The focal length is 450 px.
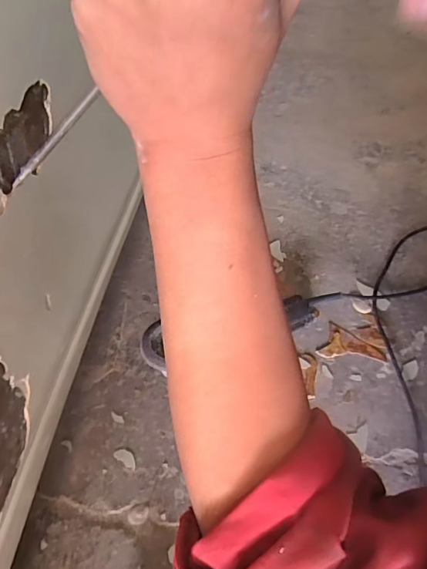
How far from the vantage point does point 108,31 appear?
0.551ft

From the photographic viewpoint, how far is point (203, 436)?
212 mm

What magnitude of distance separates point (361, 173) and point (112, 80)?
906 mm

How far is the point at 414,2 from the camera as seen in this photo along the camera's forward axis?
19.8 centimetres

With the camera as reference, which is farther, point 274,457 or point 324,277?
point 324,277

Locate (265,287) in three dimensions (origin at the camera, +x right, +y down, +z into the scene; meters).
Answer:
(0.025, 0.002, 0.220)

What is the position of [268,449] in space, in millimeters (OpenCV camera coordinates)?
(26, 77, 211)

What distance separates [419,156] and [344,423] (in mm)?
653

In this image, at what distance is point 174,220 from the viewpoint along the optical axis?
0.693 ft

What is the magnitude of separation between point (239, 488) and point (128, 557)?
0.484 m

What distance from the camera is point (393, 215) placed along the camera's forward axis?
3.030 feet

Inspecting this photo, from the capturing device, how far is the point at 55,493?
25.39 inches

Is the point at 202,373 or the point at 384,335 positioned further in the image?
the point at 384,335

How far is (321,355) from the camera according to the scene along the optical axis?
753 mm

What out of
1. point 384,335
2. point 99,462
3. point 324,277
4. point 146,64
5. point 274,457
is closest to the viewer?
point 146,64

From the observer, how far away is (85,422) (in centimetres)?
70.4

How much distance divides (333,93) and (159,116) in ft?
3.681

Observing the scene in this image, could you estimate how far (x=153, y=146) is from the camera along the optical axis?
208 mm

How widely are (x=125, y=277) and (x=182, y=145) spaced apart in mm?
677

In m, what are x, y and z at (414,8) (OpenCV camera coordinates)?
(0.089, -0.122, 0.200)

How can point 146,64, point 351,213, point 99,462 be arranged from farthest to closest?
point 351,213 → point 99,462 → point 146,64

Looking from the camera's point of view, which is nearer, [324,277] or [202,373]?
[202,373]

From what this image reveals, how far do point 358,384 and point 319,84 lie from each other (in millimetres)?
844
